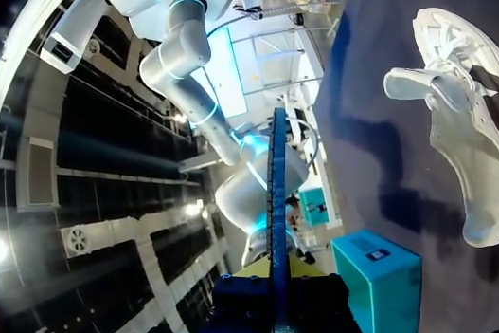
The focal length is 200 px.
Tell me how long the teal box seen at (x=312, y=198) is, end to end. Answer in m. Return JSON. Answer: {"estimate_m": 0.29}
